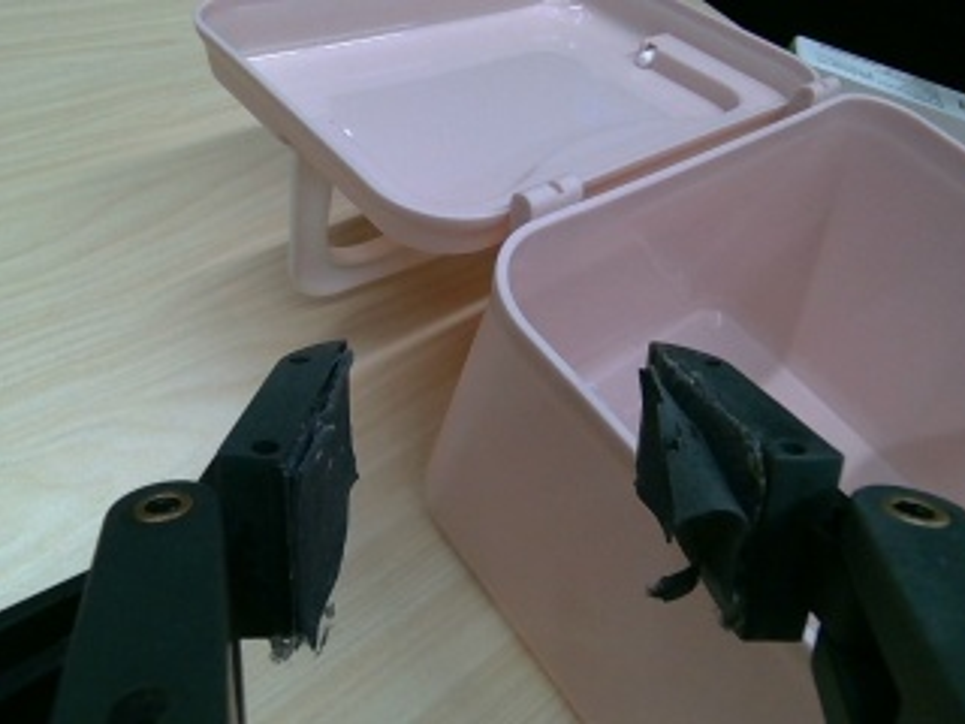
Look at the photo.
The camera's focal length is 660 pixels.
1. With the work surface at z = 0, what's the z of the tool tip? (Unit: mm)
146 millimeters.
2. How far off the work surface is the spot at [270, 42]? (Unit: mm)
90 millimeters.
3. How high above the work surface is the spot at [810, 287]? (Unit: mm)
50 millimeters.
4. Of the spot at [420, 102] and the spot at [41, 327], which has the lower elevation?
The spot at [41, 327].
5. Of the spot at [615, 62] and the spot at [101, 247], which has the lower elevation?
The spot at [101, 247].
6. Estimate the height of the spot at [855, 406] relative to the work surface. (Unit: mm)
18 millimeters.
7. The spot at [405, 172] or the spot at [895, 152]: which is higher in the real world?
The spot at [895, 152].
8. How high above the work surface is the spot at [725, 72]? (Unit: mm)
106 millimeters.
